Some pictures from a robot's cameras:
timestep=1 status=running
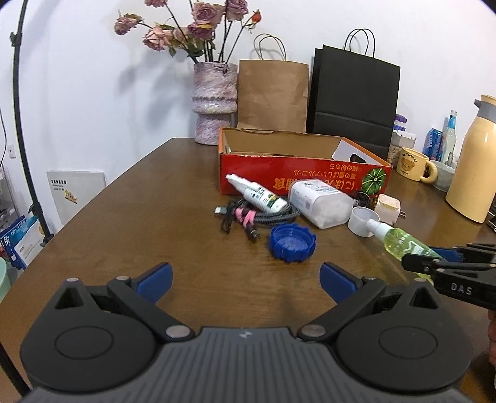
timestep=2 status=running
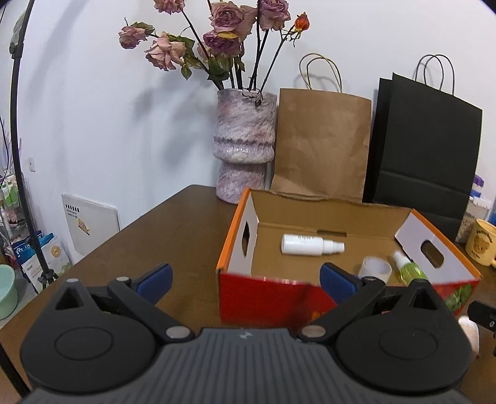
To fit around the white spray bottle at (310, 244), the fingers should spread 0.029 meters.
